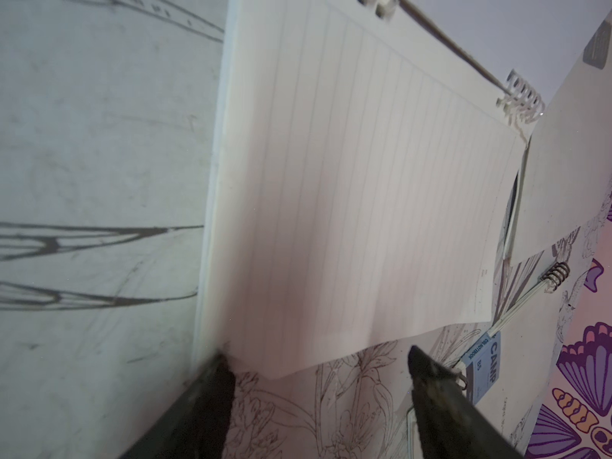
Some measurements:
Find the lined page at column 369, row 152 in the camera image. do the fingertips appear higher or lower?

lower

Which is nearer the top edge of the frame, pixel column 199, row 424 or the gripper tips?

the gripper tips

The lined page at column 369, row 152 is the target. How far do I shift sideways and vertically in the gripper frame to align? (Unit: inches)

right: 0.8, up: 2.5

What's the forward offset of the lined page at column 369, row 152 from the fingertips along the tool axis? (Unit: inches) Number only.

2.2

